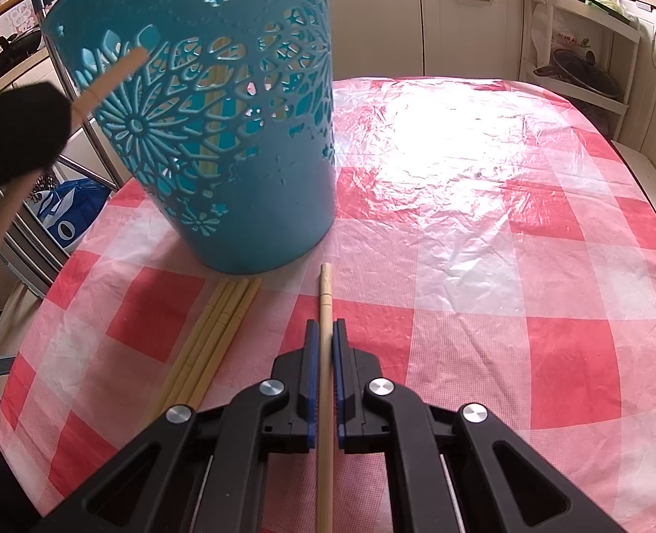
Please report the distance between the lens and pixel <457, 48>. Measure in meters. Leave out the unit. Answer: 0.765
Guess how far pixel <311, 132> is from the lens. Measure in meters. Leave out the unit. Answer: 0.113
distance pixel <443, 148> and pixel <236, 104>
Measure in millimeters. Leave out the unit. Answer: 177
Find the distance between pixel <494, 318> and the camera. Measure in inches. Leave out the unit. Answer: 4.8
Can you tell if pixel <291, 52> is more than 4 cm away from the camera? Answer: yes
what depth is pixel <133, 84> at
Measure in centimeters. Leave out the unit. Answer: 6.5
